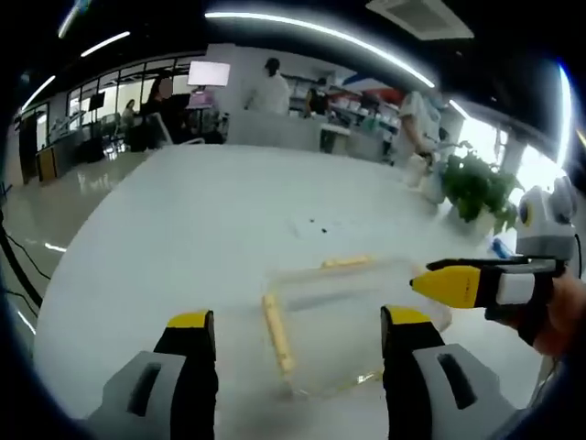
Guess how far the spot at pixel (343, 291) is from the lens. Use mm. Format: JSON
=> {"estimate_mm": 239}
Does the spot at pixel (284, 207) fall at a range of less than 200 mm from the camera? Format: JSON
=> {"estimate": false}
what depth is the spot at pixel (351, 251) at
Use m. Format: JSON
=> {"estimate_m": 0.315}
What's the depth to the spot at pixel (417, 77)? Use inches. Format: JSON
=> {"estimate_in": 111.2}
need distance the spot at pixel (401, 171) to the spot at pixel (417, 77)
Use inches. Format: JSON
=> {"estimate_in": 157.6}
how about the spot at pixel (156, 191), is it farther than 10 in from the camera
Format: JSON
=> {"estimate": true}
